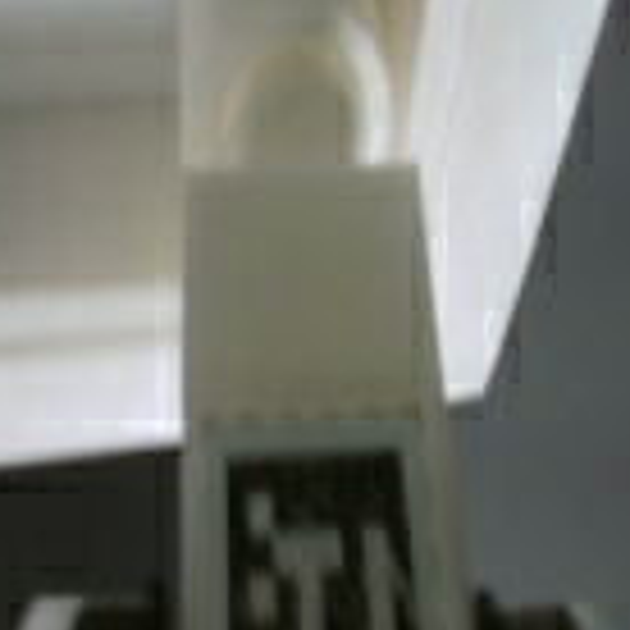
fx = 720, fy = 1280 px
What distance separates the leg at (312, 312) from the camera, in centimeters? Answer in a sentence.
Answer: The distance between the lens and the leg at (312, 312) is 7.6 centimeters.
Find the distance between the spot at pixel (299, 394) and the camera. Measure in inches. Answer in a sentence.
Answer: The distance from the camera to the spot at pixel (299, 394) is 2.9 inches.
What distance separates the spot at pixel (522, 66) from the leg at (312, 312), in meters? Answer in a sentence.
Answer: distance from the spot at pixel (522, 66) to the leg at (312, 312) is roughly 0.052 meters
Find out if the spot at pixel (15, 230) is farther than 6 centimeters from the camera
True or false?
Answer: True
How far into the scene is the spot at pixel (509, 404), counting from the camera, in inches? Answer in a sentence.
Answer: The spot at pixel (509, 404) is at a depth of 8.5 inches.
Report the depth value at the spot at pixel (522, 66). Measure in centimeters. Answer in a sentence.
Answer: The spot at pixel (522, 66) appears at a camera distance of 11.1 centimeters.
